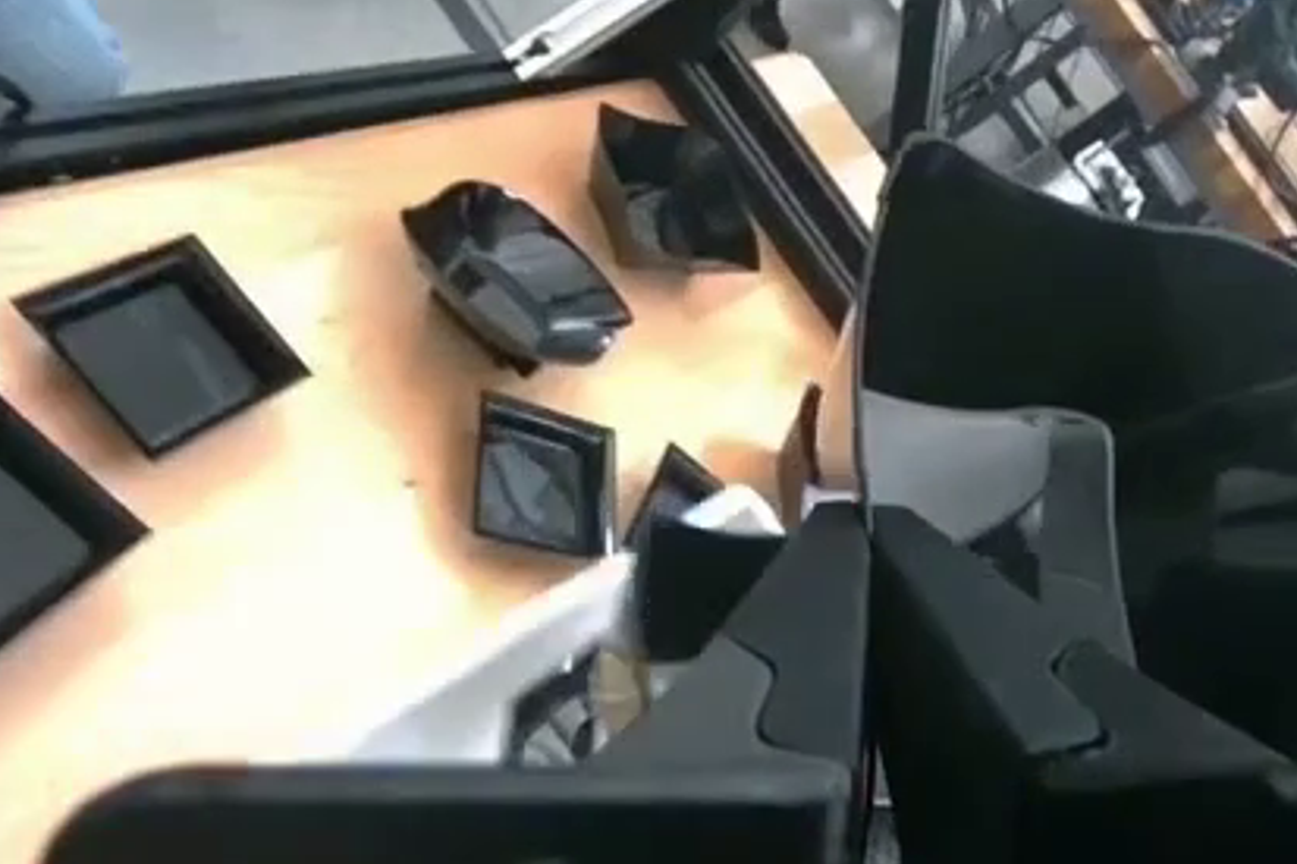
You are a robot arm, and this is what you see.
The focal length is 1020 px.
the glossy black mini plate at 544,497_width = 2.2 in
